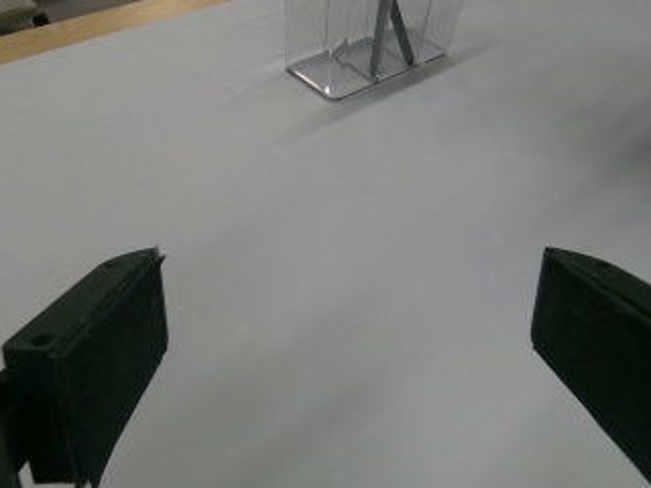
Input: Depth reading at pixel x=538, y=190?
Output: 26.6 cm
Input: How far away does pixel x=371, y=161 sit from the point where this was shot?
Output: 27.3 cm
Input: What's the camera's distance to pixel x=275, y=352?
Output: 18.9 cm
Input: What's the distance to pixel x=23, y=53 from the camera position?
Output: 36.2 cm
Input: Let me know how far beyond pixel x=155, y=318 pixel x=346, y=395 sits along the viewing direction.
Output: 9.2 cm
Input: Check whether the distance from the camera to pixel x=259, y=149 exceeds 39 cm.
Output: no
